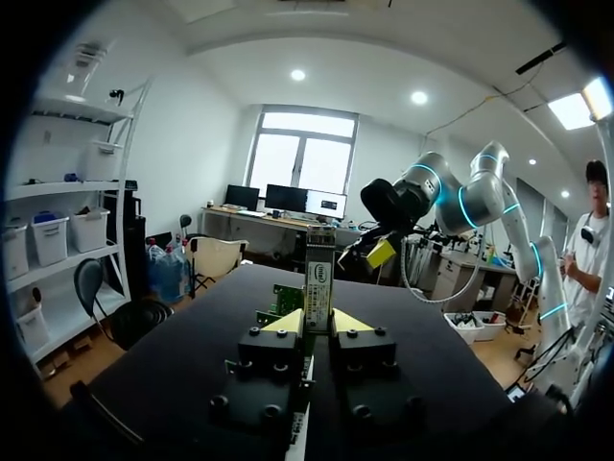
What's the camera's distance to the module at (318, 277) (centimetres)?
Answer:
11
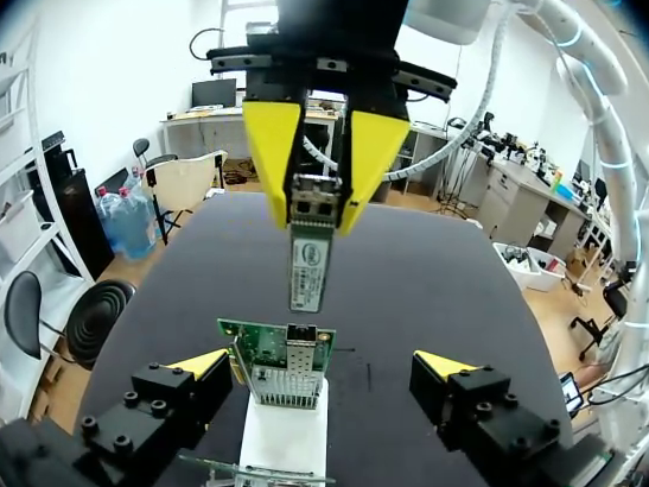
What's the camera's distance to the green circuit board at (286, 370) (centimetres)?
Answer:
15
